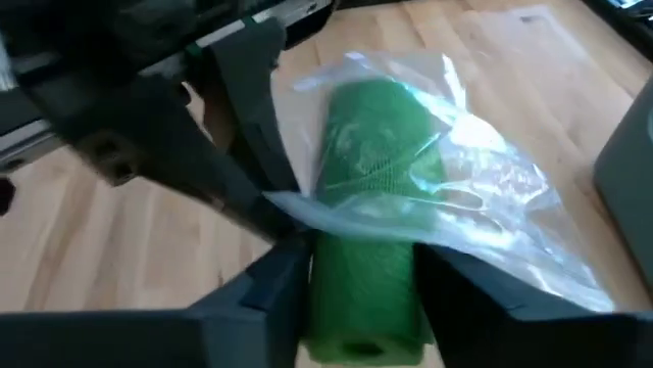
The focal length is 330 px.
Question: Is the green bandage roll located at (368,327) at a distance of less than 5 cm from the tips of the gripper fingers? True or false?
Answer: true

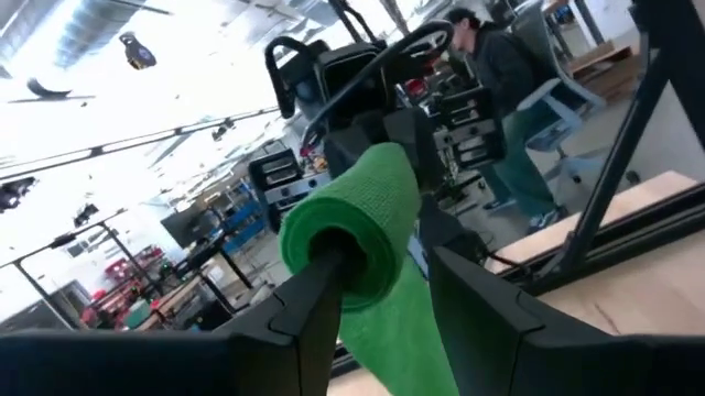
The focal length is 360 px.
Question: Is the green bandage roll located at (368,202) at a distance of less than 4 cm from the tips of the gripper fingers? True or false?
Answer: true

